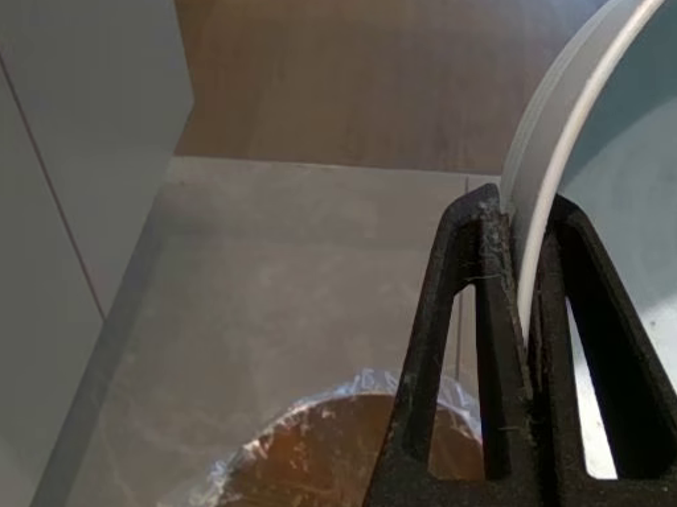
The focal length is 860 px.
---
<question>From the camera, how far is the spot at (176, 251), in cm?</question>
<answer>103.8</answer>
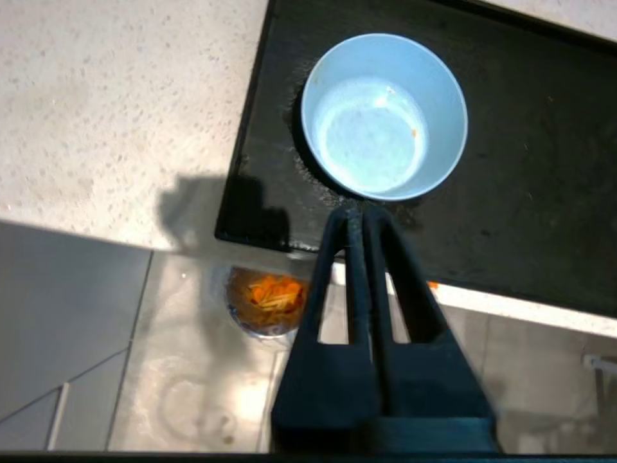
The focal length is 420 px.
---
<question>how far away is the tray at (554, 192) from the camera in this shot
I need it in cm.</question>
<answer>35.4</answer>
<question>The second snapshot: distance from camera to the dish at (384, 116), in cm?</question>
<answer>33.5</answer>
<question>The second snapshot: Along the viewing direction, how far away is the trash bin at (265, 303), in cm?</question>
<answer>95.5</answer>
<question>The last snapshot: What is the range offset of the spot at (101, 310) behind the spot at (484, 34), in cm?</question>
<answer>40.3</answer>
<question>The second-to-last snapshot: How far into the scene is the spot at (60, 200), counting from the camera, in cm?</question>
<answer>74.3</answer>
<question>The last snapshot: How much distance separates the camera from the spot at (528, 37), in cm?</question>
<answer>36.4</answer>
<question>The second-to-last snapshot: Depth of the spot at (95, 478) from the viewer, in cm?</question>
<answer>85.2</answer>
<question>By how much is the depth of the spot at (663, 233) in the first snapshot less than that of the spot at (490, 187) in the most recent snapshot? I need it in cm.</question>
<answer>15.9</answer>
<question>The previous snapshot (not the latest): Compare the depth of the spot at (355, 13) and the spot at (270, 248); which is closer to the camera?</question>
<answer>spot at (270, 248)</answer>
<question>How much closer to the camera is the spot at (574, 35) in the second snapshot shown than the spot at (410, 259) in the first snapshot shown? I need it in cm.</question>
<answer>65.2</answer>
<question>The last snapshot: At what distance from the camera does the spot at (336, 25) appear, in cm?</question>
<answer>34.0</answer>
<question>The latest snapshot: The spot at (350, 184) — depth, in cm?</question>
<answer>32.6</answer>
